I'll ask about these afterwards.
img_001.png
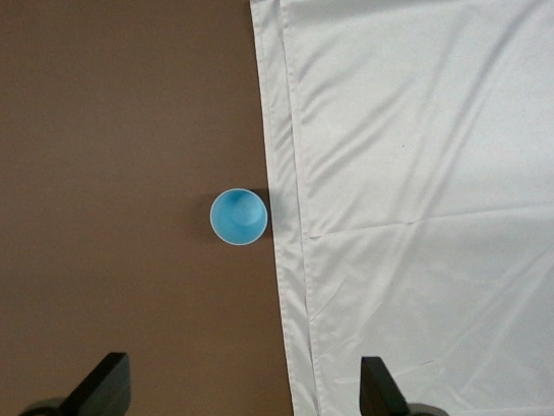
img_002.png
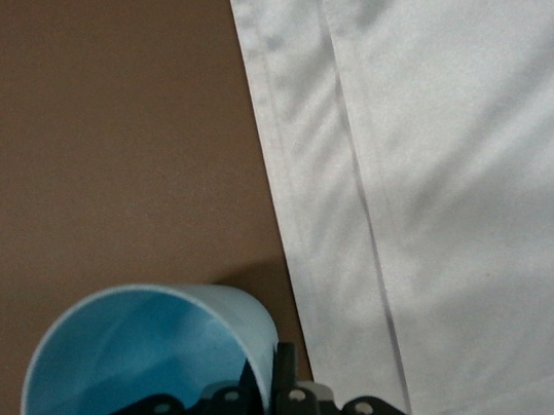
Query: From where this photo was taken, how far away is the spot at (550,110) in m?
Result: 0.183
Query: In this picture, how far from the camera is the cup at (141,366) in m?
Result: 0.177
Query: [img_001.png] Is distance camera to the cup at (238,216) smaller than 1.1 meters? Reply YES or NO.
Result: YES
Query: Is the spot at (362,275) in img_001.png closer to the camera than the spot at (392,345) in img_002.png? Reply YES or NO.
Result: NO
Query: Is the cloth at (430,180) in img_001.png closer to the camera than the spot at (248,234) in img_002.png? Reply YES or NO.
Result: NO
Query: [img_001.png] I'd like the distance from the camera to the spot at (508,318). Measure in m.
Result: 0.613
